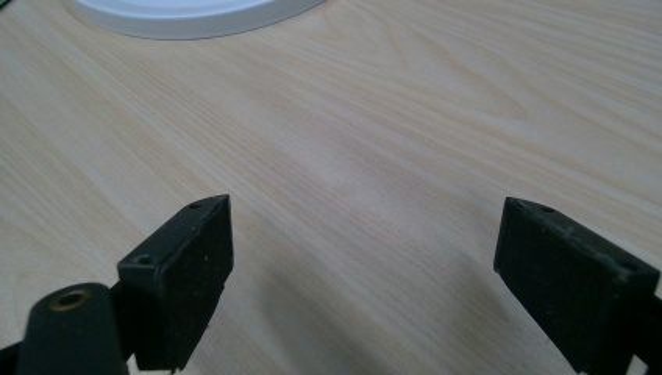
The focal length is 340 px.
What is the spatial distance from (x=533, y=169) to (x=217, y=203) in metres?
0.113

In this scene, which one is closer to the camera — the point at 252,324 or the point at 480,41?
the point at 252,324

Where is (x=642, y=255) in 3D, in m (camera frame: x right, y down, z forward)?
(0.100, 0.022, 0.109)

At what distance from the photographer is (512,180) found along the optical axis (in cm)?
12.5

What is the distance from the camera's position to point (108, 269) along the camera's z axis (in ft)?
0.384

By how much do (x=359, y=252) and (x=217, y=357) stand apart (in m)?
0.054

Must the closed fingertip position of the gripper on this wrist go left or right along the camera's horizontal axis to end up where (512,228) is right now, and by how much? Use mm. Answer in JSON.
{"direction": "right", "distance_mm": 35}

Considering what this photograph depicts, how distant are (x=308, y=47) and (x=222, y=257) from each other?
121 mm

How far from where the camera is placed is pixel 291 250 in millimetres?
116

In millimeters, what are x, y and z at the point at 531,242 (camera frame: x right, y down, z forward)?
(45, 12, 76)

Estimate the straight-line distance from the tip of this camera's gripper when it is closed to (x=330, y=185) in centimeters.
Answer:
2.0

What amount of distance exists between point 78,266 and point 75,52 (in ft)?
0.408

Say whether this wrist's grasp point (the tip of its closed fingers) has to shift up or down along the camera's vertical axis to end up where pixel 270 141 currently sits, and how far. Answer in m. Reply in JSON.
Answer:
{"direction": "up", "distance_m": 0.026}

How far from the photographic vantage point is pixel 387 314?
0.104m

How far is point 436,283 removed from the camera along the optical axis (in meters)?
0.108

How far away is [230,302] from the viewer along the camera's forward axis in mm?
109

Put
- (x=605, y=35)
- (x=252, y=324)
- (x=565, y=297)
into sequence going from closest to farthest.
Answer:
(x=565, y=297), (x=252, y=324), (x=605, y=35)

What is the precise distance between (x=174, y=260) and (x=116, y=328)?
0.049ft

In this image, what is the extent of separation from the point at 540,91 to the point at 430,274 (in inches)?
3.84

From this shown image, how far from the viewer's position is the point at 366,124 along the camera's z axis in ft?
0.465

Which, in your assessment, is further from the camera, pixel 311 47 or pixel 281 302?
pixel 311 47

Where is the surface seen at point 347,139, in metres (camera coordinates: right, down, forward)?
(0.007, -0.019, 0.138)

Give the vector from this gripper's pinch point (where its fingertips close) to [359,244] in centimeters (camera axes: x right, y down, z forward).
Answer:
(0.1, 1.3, 0.4)

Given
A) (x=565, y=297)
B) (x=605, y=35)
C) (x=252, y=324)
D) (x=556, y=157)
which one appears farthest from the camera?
(x=605, y=35)

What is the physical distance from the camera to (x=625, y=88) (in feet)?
0.471

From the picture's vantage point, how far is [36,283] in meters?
0.116

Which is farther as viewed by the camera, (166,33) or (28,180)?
(166,33)
